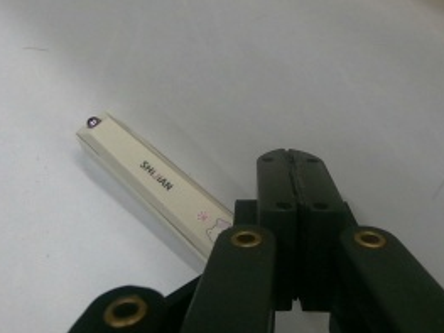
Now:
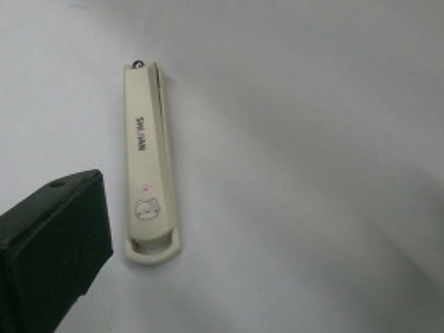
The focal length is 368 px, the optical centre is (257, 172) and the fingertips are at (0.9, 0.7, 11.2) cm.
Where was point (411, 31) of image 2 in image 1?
[396, 75]
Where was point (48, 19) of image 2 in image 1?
[0, 63]
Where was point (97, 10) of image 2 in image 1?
[55, 53]
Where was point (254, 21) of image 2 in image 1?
[225, 63]
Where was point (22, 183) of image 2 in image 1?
out of view
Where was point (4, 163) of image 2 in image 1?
out of view
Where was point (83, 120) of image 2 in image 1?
[31, 182]
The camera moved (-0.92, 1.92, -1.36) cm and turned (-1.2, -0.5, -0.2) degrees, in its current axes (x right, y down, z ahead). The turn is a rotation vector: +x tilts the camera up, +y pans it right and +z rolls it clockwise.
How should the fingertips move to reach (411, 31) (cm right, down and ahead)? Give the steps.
Same point in image 1: (396, 75)
Lens distortion: small
Without the rotation = (396, 75) rotated by (1.2, 0.5, 0.2) degrees = (401, 67)
Disparity in y = 67 - 31 = 36 px
Pixels from centre = 67 - 172 = -105 px
Depth = (focal length · move down - pixels from centre · move ahead) / disparity = (368 · 1.92 - (-105) · (-1.36)) / 36 = (706.56 - 142.8) / 36 = 563.76 / 36 = 15.7 cm
Right of the camera = (x - centre x) · depth / focal length = (411 - 257) · 15.7 / 368 = 6.6 cm
Down from the camera = (y - centre y) · depth / focal length = (31 - 172) · 15.7 / 368 = -6.0 cm
Offset = (right, down, depth) - fingertips = (6.6, -6.0, 15.7) - (0.9, 0.7, 11.2) = (5.7, -6.7, 4.5) cm
Would the fingertips close on that exact spot? no
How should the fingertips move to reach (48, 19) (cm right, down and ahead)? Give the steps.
Same point in image 1: (0, 63)
Lens distortion: small
Without the rotation = (0, 63) rotated by (1.2, 0.5, 0.2) degrees = (4, 54)
Disparity in x = 4 - 48 = -44 px
Pixels from centre = 4 - 257 = -253 px
Depth = (focal length · move right - pixels from centre · move ahead) / disparity = (368 · (-0.92) - (-253) · (-1.36)) / (-44) = (-338.56 - 344.08) / (-44) = -682.64 / (-44) = 15.5 cm
Right of the camera = (x - centre x) · depth / focal length = (48 - 257) · 15.5 / 368 = -8.8 cm
Down from the camera = (y - centre y) · depth / focal length = (19 - 172) · 15.5 / 368 = -6.4 cm
Offset = (right, down, depth) - fingertips = (-8.8, -6.4, 15.5) - (0.9, 0.7, 11.2) = (-9.7, -7.1, 4.3) cm
Would the fingertips close on that exact spot? no
